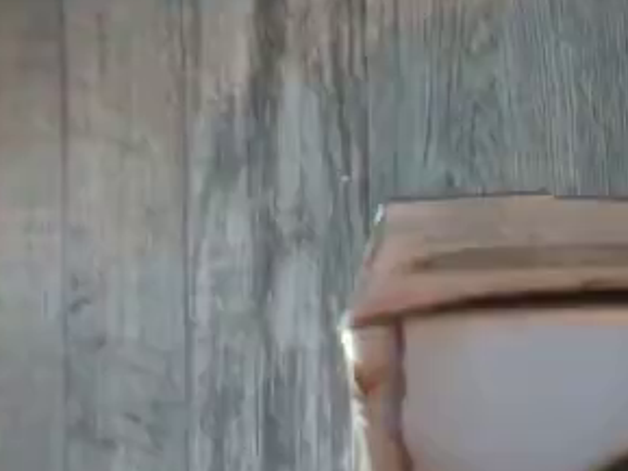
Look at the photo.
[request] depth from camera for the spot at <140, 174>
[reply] I'd estimate 50.6 centimetres.
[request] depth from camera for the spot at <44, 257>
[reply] I'd estimate 51.0 centimetres.
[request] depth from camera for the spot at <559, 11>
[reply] I'd estimate 49.2 centimetres.
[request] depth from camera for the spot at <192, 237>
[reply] I'd estimate 50.5 centimetres.
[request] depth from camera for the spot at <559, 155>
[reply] I'd estimate 49.3 centimetres.
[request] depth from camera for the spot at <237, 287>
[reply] I'd estimate 50.3 centimetres.
